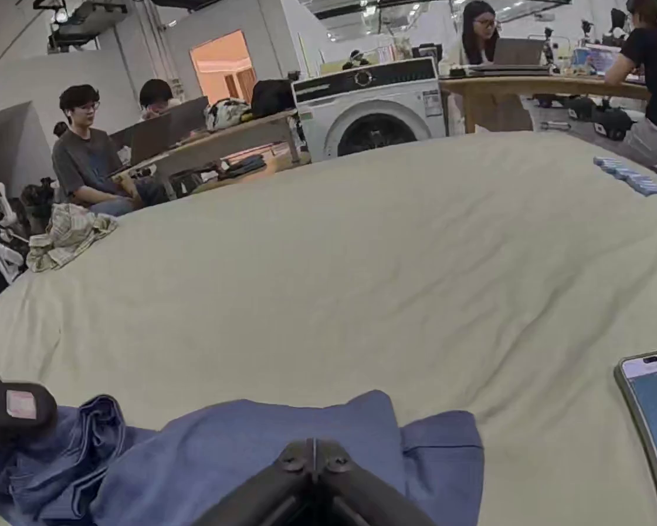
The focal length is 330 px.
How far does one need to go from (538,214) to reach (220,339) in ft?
1.481

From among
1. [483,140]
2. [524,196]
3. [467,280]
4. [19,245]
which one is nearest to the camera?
[467,280]

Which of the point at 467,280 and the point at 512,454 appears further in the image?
the point at 467,280

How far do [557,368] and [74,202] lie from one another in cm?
213.6

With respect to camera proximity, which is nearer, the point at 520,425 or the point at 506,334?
the point at 520,425

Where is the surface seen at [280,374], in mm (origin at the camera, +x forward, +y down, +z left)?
(273, 96, 41)

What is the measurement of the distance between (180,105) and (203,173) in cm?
60.7

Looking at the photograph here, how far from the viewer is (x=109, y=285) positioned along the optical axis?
0.554m

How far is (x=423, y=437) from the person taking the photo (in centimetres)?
18.3

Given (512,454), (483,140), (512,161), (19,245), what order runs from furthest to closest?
(19,245) → (483,140) → (512,161) → (512,454)

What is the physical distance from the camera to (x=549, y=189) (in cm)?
48.5

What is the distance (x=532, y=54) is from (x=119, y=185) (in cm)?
220.5

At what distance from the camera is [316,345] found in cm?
29.5

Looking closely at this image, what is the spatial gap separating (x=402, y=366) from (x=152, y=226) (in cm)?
83.2

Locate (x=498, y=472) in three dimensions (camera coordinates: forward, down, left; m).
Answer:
(0.158, 0.123, -0.105)

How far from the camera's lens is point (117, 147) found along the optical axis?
1.757m

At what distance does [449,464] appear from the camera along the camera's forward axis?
160 millimetres

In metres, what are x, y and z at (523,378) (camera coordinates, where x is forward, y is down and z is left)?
(0.211, 0.081, -0.146)

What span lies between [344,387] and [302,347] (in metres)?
0.066

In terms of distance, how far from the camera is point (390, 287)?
0.347 metres

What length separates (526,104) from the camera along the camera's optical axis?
1.559 meters

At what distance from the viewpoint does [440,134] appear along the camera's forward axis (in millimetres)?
1285

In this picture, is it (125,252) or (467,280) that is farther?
(125,252)
